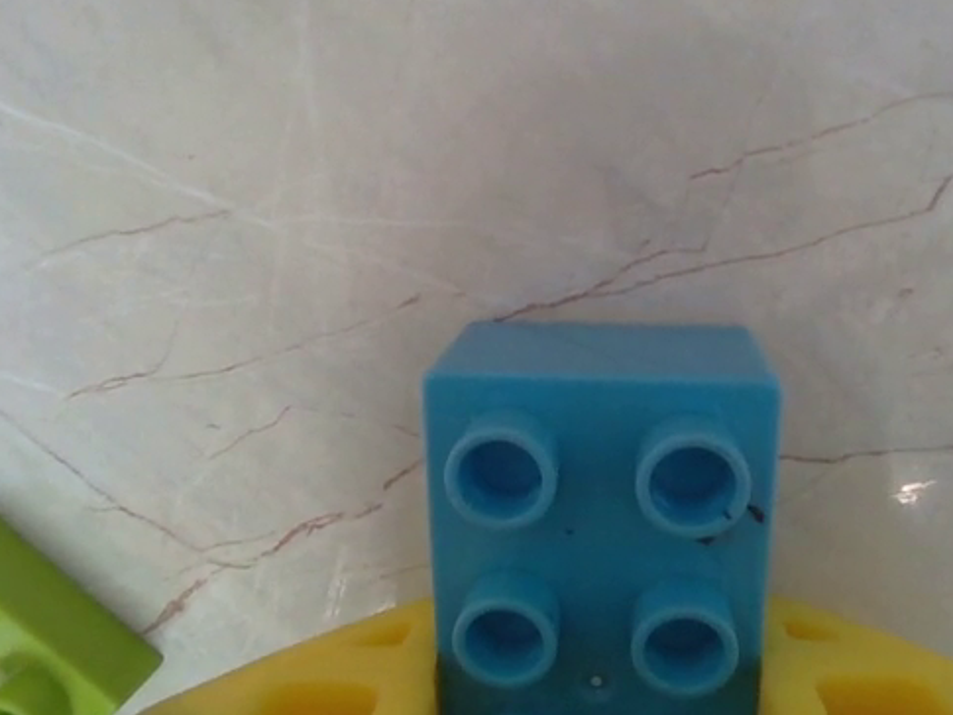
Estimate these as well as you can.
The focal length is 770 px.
- Identify whether the end effector should move up or down in the wrist image to point at the light blue lego at pixel column 602, row 519.
A) up
B) down
- A
- Which way is the green brick at pixel column 22, row 696 from the fingertips, left or right, and how far?
A) left: 0.070 m
B) right: 0.070 m
- A
- Vertical offset of the green brick at pixel column 22, row 696 w.r.t. gripper axis, tool frame. Give it in m.
- Down: 0.007 m
